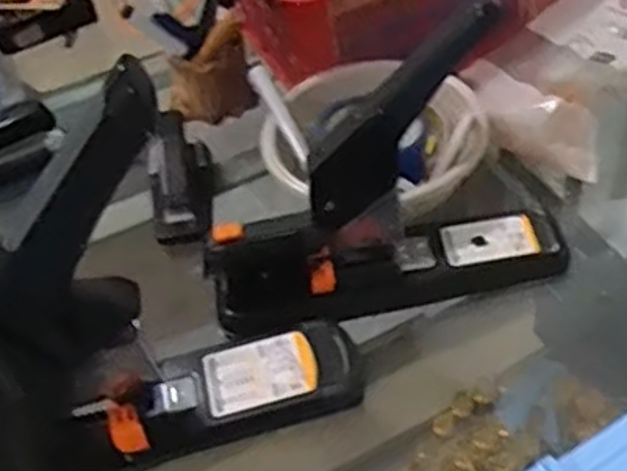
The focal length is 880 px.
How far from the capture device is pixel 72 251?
1.797ft

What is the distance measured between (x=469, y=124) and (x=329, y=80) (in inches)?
6.30

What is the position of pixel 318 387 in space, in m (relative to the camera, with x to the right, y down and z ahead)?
(0.004, 0.114, 0.657)

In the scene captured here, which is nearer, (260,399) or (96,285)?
(96,285)

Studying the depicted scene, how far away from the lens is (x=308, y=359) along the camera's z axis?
686 millimetres

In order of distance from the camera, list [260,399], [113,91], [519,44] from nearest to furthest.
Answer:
[113,91] < [260,399] < [519,44]

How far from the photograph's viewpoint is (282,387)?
0.67 metres

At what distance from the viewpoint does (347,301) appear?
735mm

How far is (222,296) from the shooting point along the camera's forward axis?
753mm

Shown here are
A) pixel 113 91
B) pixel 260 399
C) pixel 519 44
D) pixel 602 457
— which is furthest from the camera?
pixel 519 44

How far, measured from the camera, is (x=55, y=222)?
0.53 meters

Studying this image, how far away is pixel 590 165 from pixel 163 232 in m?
0.40

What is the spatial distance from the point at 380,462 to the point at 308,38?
2.597 feet

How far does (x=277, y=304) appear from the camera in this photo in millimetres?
744

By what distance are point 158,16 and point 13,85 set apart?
1.396 feet

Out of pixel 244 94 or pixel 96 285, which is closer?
pixel 96 285

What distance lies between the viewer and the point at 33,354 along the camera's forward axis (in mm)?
592

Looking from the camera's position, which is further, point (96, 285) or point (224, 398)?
point (224, 398)

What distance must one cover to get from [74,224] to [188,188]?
338 mm

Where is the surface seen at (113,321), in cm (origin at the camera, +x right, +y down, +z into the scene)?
(-13.1, 5.7, 59.9)

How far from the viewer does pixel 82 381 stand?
63.0 cm

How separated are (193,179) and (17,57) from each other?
486mm

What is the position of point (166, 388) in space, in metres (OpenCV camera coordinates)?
(-0.110, 0.116, 0.678)
